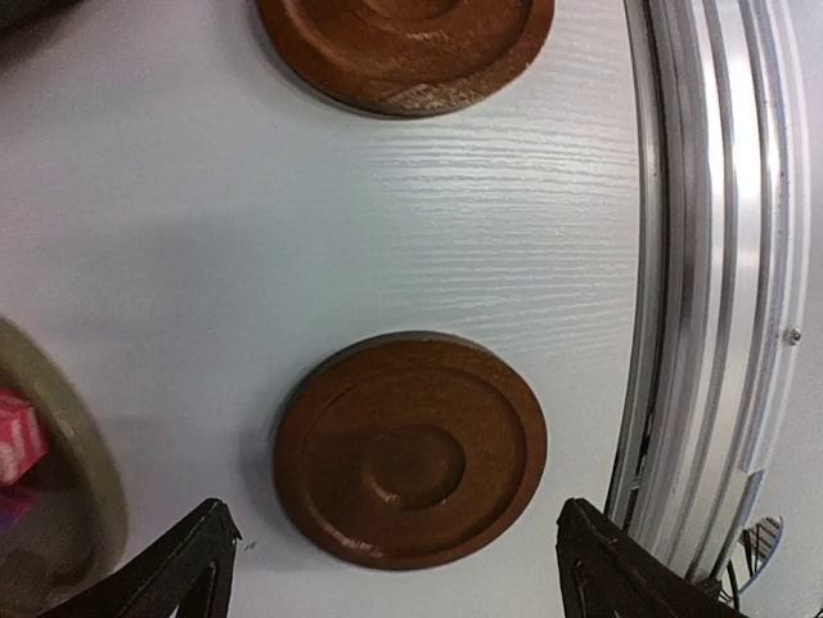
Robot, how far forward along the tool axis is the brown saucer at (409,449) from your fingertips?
0.060 m.

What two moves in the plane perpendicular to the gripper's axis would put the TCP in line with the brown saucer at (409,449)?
Right 0.004 m; down 0.033 m.

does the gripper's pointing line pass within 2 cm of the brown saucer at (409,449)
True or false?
false

